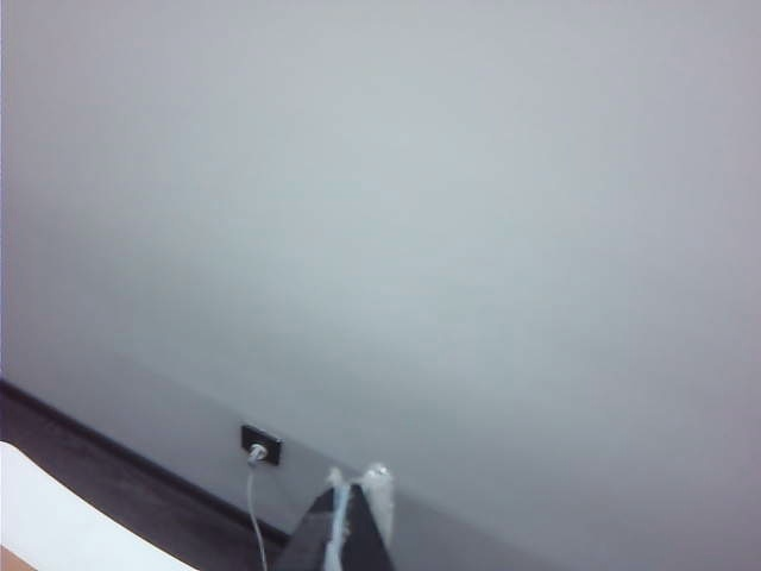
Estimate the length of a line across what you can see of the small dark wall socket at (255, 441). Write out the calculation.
Physical span ≈ 8.7 cm
Opposite edges: (241, 434), (280, 454)
Apparent span = √((280 - 241)² + (454 - 434)²) = 44 px
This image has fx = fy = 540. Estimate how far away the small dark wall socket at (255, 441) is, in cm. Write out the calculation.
Depth = focal length × physical span / apparent span = 540 × 8.7 / 44 = 106.8 cm
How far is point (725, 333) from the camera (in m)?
0.602
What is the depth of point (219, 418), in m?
1.085
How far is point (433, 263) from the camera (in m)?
0.702
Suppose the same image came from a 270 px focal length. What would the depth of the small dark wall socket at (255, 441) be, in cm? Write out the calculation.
Depth = focal length × physical span / apparent span = 270 × 8.7 / 44 = 53.4 cm
